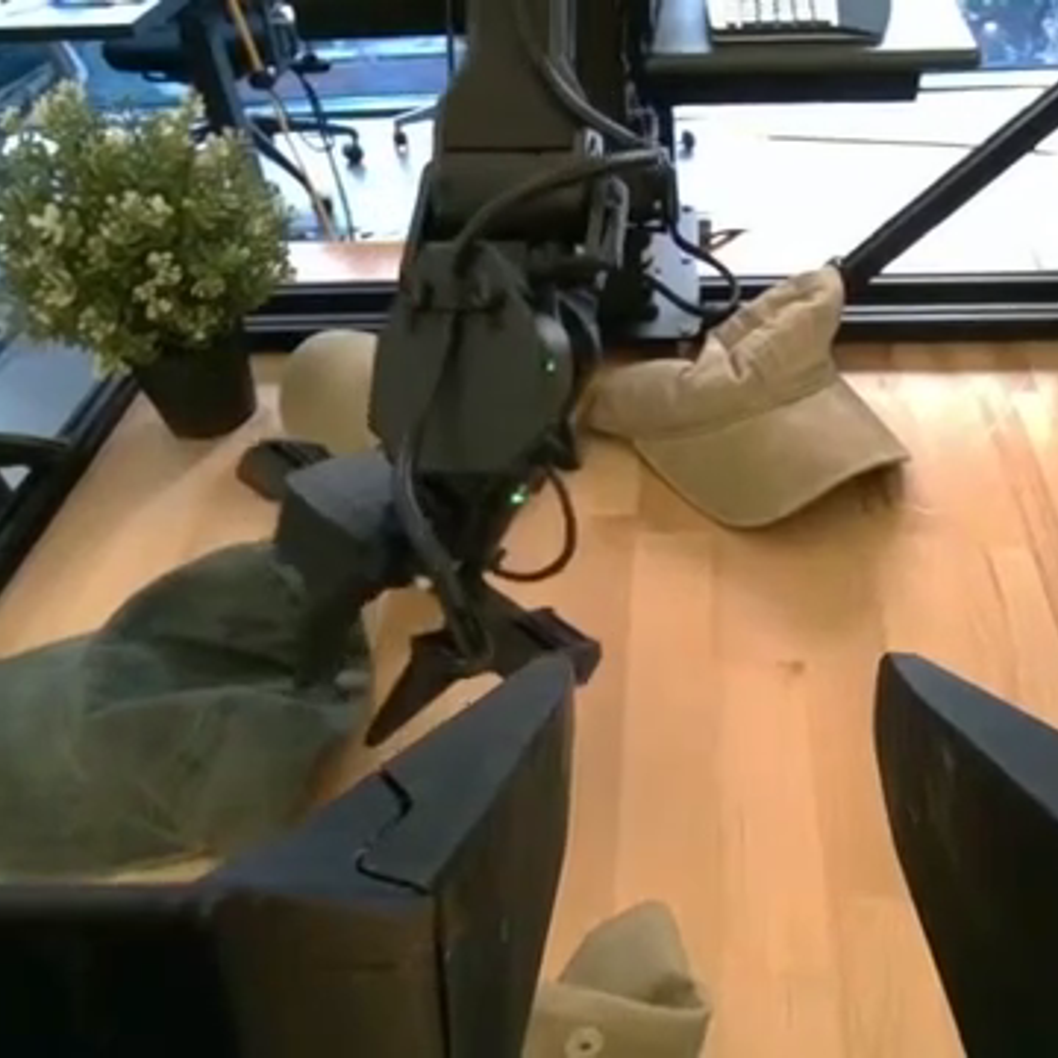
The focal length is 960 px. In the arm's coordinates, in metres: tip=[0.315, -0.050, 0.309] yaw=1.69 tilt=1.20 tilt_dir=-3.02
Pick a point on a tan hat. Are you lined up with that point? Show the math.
Tan hat: pixel (618, 1009)
Going straight down, the gripper lands: below the image
Error right in the image ~ -0.018 m
Error up in the image ~ 0.022 m
Image right, in the arm's axes = (cos(yaw), sin(yaw)) = (cos(1.69), sin(1.69)) = (-0.119, 0.993)
Image up, in the arm's axes = (-sin(yaw), cos(yaw)) = (-0.993, -0.119)
Move = error right * image right + error up * image up = -0.018 * (-0.119, 0.993) + 0.022 * (-0.993, -0.119) = (-0.020, -0.020) m
Goal = tip + move = (0.315, -0.050) + (-0.020, -0.020) = (0.295, -0.070) m
Distance to move = sqrt((-0.020)**2 + (-0.020)**2) = 0.028 m
Lined up (within 0.02 m)? 0.028 >= 0.02, so no
